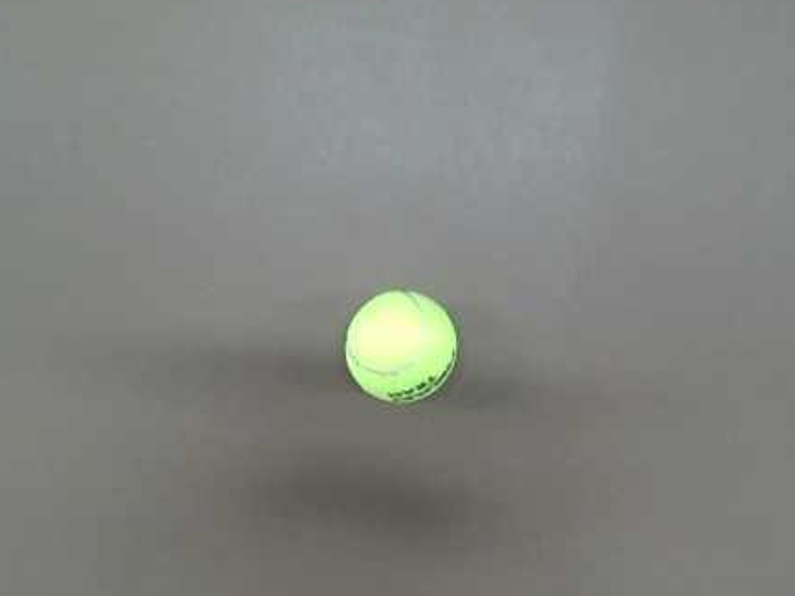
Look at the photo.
1. What's the ball's width?
The real-world width of the ball is close to 6.6 centimetres.
2. Could you estimate how far the ball is from the camera?
The picture puts the ball at a depth of 40.2 centimetres.
